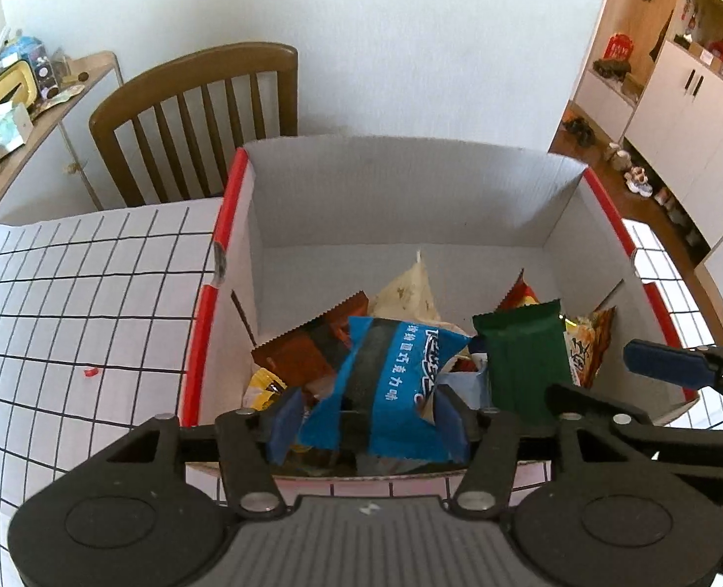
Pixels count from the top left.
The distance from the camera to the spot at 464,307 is 0.299 m.
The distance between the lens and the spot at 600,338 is 0.216 m.
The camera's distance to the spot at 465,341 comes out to 0.192 m.
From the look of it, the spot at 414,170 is 0.267 m from the camera.
